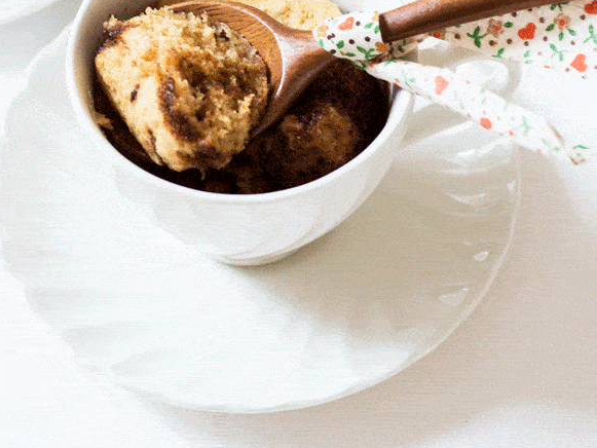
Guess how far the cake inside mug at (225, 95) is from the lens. 41.2 cm
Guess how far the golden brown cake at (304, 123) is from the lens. 41.6 cm
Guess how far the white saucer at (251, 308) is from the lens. 42.5 cm
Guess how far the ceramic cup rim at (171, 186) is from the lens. 39.1 cm
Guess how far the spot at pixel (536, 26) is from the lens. 40.0 cm
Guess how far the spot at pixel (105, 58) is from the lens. 41.8 cm
